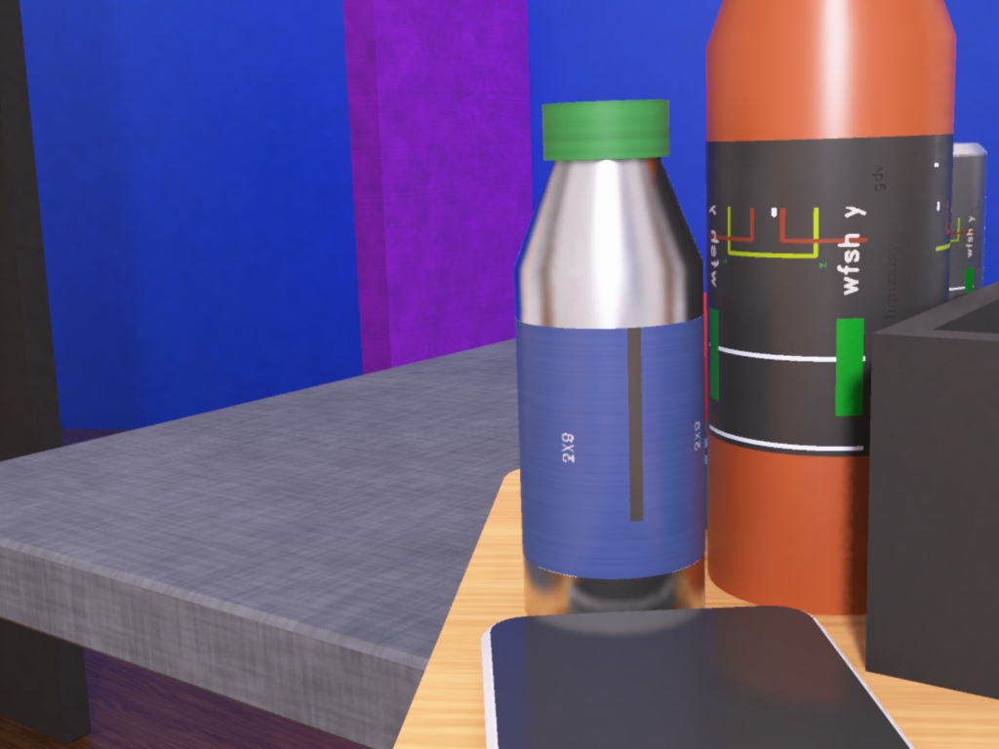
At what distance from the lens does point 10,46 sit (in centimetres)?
150.7

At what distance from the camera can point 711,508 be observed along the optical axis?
1.102ft

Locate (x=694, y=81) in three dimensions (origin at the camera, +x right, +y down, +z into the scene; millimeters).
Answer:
(466, -701, 3061)

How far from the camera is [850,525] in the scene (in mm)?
309

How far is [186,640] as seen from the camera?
0.352m

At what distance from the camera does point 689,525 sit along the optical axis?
1.003 ft

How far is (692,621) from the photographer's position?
0.291m

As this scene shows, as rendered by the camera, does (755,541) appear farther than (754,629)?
Yes

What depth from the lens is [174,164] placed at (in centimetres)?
334.4

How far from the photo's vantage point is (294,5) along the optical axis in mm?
3207

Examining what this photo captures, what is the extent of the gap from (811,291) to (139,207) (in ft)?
10.753

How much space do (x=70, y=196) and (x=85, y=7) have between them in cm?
49.2

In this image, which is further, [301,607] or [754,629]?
[301,607]

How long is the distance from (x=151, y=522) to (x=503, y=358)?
0.314m

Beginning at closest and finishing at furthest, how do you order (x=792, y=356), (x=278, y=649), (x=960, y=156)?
1. (x=792, y=356)
2. (x=278, y=649)
3. (x=960, y=156)

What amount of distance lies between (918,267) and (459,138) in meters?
2.480

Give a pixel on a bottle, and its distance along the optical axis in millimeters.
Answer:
(610, 372), 291 millimeters

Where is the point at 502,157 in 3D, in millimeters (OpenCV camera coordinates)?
(8, -484, 2853)
